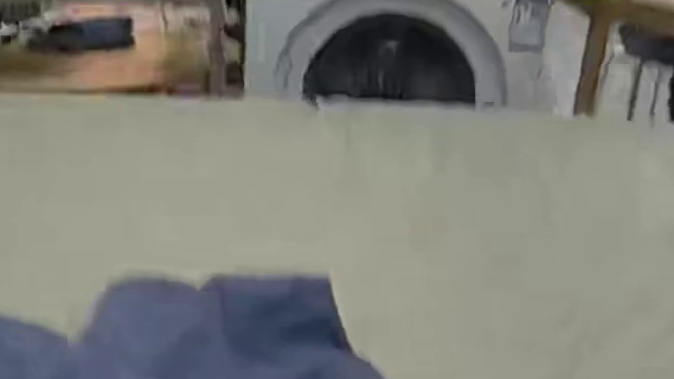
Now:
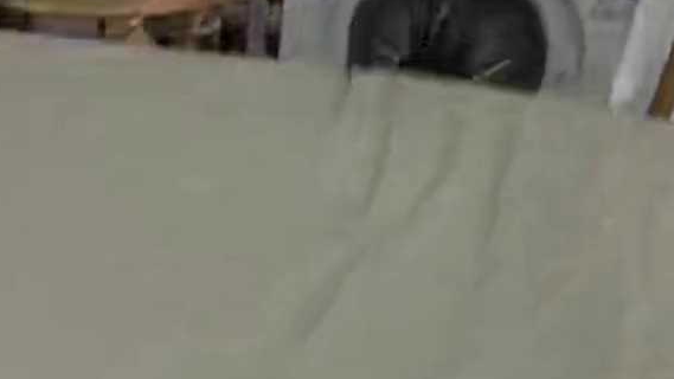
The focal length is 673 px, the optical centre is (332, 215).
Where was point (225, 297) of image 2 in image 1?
[253, 228]
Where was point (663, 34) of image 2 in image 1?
[571, 62]
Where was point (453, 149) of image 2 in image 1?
[404, 141]
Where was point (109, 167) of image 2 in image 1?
[141, 165]
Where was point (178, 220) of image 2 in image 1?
[205, 191]
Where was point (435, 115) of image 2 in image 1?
[386, 122]
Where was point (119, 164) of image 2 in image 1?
[147, 163]
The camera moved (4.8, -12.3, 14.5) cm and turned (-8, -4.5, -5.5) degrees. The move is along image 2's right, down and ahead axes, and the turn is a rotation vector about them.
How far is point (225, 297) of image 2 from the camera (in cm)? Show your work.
Same point in image 1: (253, 228)
Lens distortion: small
With the camera's turn undone = (253, 228) rotated by (8, 4.5, 5.5) degrees = (309, 129)
Parallax in y = 129 - 297 = -168 px
Pixels from centre = 129 - 215 = -86 px
Depth = (focal length * move down - pixels from centre * move ahead) / parallax = (673 * (-12.3) - (-86) * 14.5) / (-168) = (-8277.9 - (-1247)) / (-168) = -7030.9 / (-168) = 41.9 cm
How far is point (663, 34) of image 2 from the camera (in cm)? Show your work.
Same point in image 1: (571, 62)
Lens distortion: too large to triangulate
Depth by eye ≈ 105.0 cm
